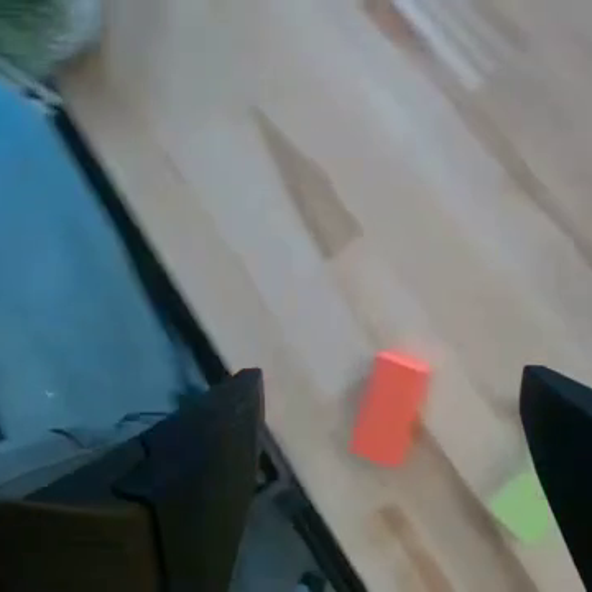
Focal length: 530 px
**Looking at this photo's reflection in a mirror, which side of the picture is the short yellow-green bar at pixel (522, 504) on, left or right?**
left

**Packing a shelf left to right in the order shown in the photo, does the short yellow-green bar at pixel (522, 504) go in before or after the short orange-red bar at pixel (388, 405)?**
after

